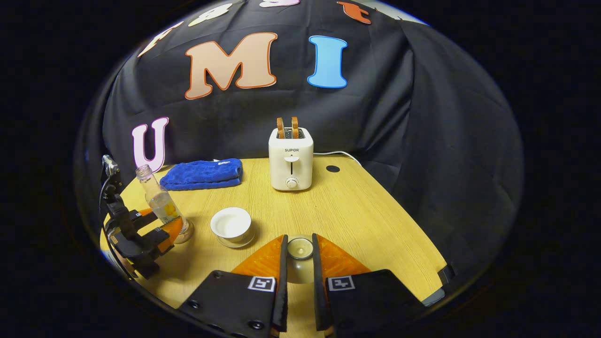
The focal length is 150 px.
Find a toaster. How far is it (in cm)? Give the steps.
Pixel: (291, 150)
Endpoints: (269, 159), (312, 159)
Apparent size = 312 − 269 = 43 px
Real size ≈ 11.9 cm
Depth = focal length × real size ÷ apparent size = 150 × 11.9 ÷ 43 = 41.5 cm
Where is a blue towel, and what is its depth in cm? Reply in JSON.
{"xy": [201, 174], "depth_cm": 47.2}
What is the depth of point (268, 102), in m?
0.532
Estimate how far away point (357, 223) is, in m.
0.343
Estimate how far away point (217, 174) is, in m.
0.461
